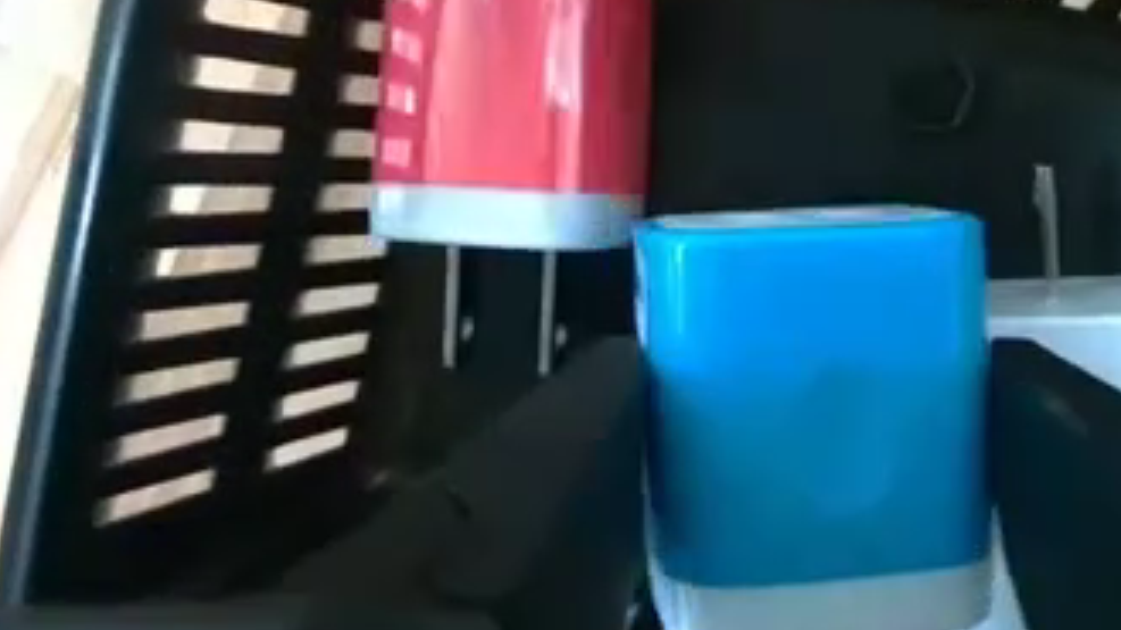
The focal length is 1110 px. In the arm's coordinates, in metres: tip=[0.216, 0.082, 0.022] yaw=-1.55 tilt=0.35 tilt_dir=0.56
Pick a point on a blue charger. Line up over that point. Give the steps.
Blue charger: at (802, 417)
Where the gripper would land: (830, 383)
Offset right in the image ≈ 0.000 m
Offset up in the image ≈ 0.001 m
Image right, in the arm's axes = (cos(yaw), sin(yaw)) = (cos(-1.55), sin(-1.55)) = (0.021, -1.000)
Image up, in the arm's axes = (-sin(yaw), cos(yaw)) = (1.000, 0.021)
Move = offset right × image right + offset up × image up = 0.000 × (0.021, -1.000) + 0.001 × (1.000, 0.021) = (0.001, 0.000) m
Goal = tip + move = (0.216, 0.082) + (0.001, 0.000) = (0.217, 0.082) m
Distance to move = √(0.001² + 0.000²) = 0.001 m
Lined up already (within 0.02 m)? 0.001 < 0.02, so yes
